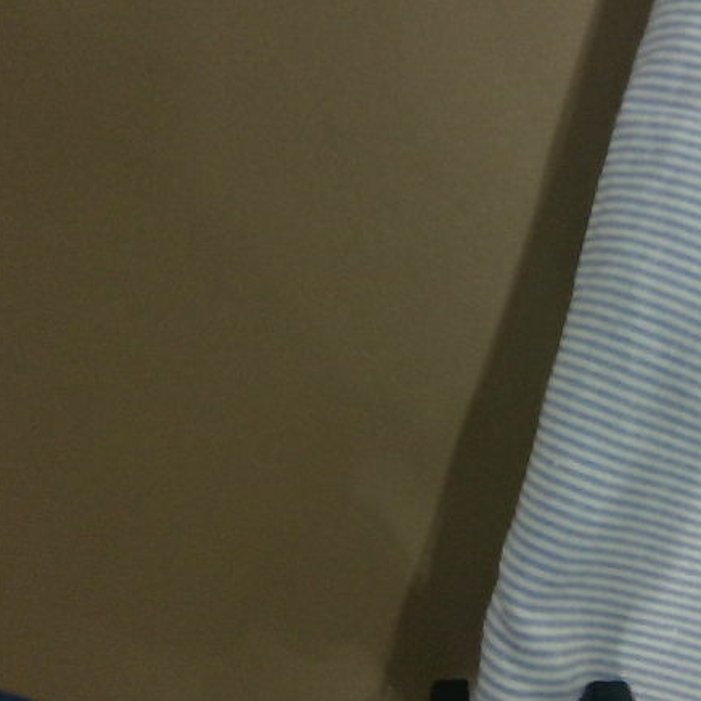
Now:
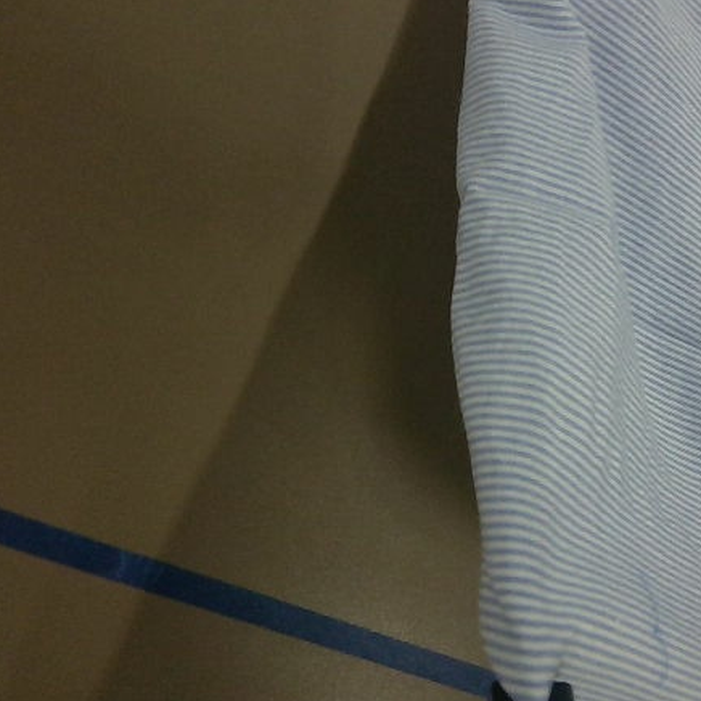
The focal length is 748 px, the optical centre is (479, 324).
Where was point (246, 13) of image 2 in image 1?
out of view
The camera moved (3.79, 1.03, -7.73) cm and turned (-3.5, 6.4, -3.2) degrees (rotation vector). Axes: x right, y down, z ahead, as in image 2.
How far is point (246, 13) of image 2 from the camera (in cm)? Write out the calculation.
Same point in image 1: out of view, so can't triangulate
Depth by eye: about 22.6 cm
